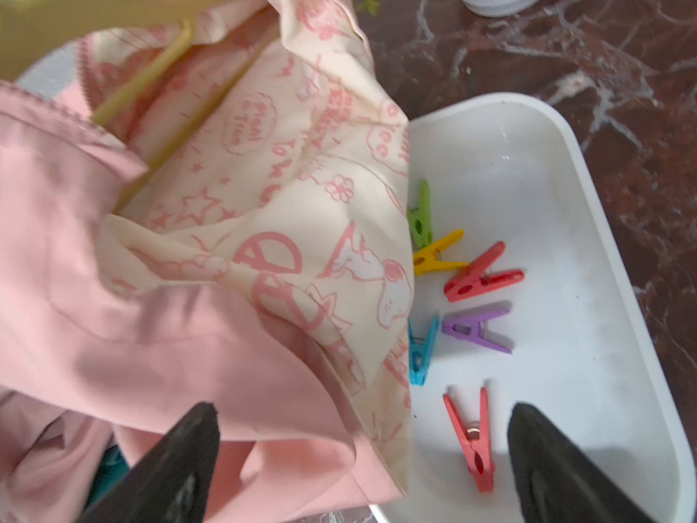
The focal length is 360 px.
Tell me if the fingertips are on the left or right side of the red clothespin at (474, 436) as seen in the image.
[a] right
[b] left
b
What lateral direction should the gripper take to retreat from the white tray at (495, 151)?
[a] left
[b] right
a
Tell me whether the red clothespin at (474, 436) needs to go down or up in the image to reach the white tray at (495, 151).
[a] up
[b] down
a
